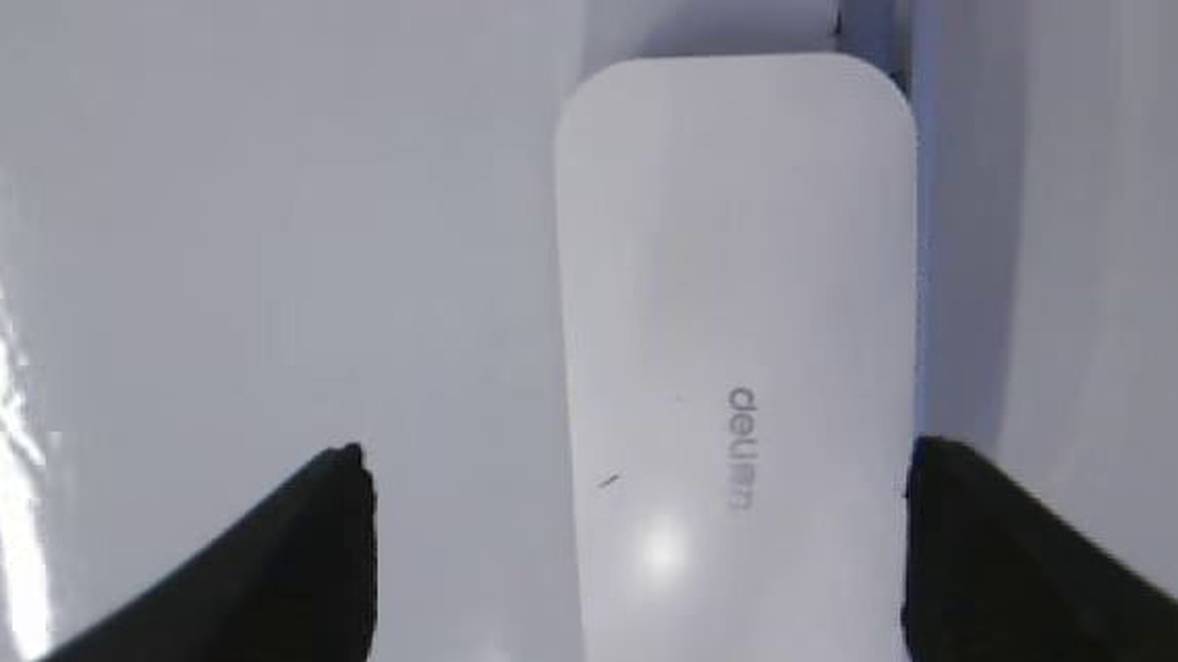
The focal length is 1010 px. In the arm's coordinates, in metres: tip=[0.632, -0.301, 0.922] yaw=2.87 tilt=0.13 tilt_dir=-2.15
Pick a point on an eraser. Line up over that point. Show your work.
Eraser: pixel (731, 397)
Where the gripper would land: (617, 336)
Error right in the image ≈ 0.020 m
Error up in the image ≈ -0.011 m
Image right, in the arm's axes = (cos(yaw), sin(yaw)) = (cos(2.87), sin(2.87)) = (-0.963, 0.268)
Image up, in the arm's axes = (-sin(yaw), cos(yaw)) = (-0.268, -0.963)
Move = error right × image right + error up × image up = 0.020 × (-0.963, 0.268) + (-0.011) × (-0.268, -0.963) = (-0.016, 0.016) m
Goal = tip + move = (0.632, -0.301) + (-0.016, 0.016) = (0.616, -0.285) m
Length of the move = √((-0.016)² + 0.016²) = 0.023 m
Lined up before the move (within 0.02 m)? 0.023 ≥ 0.02, so no
